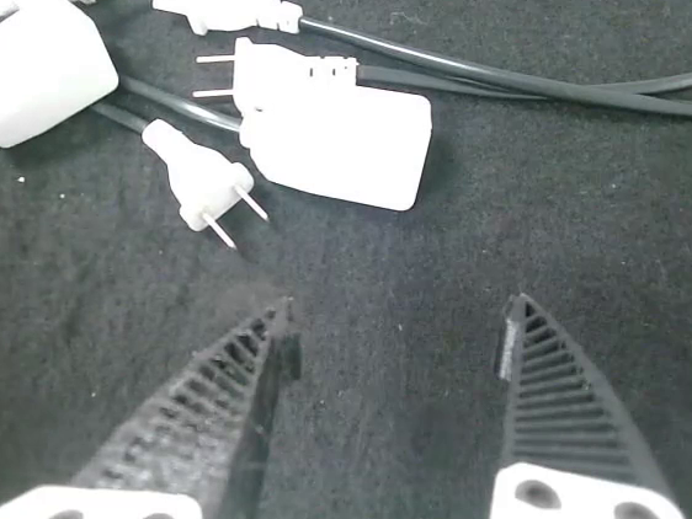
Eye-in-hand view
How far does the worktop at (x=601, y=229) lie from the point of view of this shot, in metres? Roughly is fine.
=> 0.16 metres
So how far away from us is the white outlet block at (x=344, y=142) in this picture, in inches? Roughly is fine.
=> 6 inches
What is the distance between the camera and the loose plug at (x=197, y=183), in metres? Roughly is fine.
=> 0.17 metres
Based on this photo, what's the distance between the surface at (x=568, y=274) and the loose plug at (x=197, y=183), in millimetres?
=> 114 millimetres
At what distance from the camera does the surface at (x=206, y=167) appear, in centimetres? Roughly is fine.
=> 17 centimetres
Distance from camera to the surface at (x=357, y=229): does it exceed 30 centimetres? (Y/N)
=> N
